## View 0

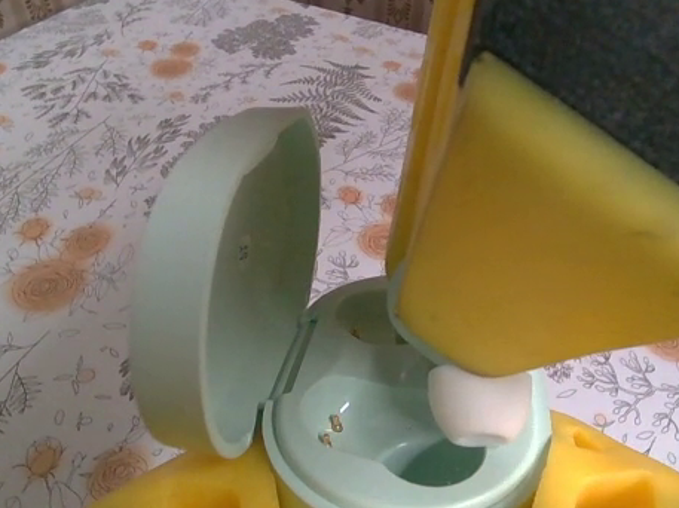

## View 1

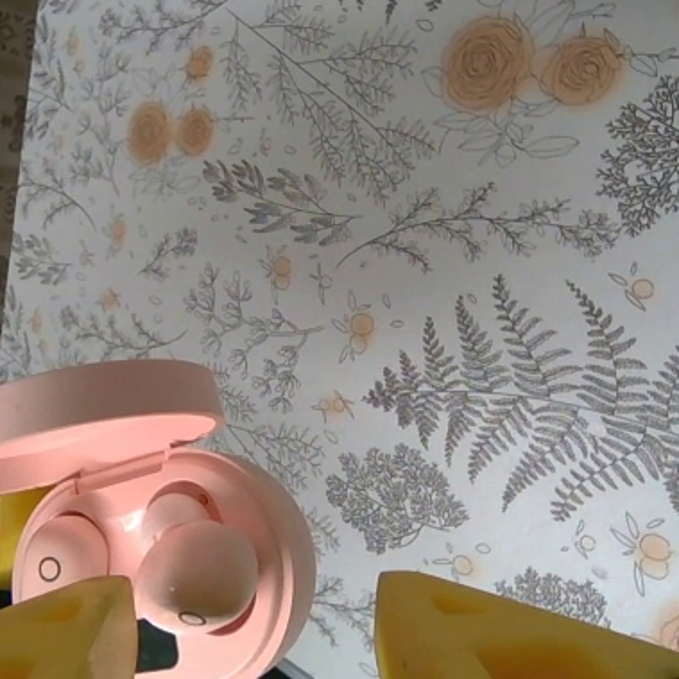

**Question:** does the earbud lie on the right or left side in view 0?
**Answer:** Right.

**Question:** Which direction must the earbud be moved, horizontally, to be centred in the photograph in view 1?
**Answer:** Right.

